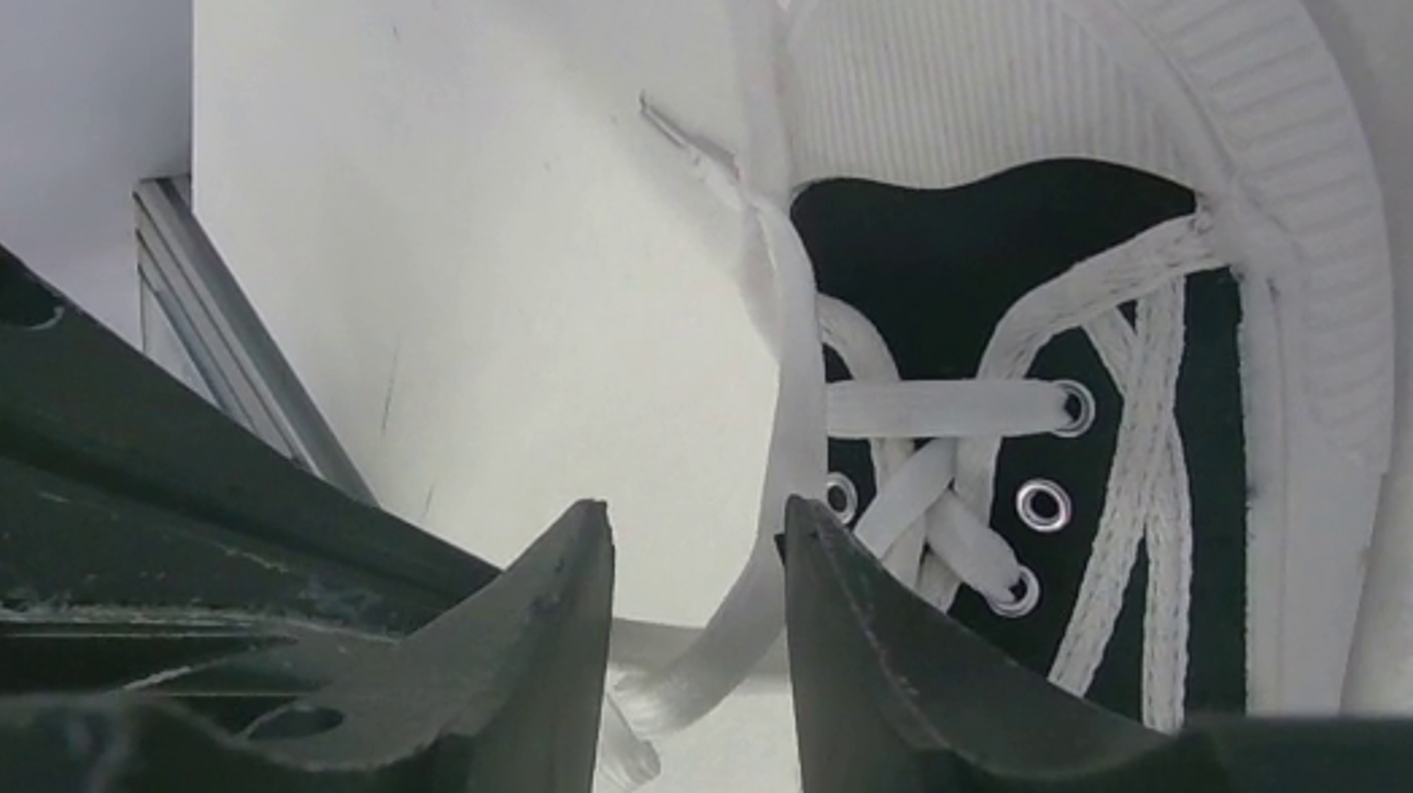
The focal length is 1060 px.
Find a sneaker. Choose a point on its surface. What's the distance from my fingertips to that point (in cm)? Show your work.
Where the fingertips would meet: at (697, 521), depth ≈ 14.9 cm
Sneaker: at (1055, 182), depth ≈ 15.0 cm
Forward = object depth - fingertip depth = 15.0 - 14.9 = 0.1 cm
Right of the fingertips ≈ 5.1 cm
Down from the fingertips ≈ -4.8 cm
Straight-line distance = sqrt(forward^2 + right^2 + down^2) = sqrt(0.1^2 + 5.1^2 + (-4.8)^2) = 7.0 cm
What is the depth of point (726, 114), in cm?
24.9
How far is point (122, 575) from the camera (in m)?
0.11
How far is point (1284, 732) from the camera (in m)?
0.03
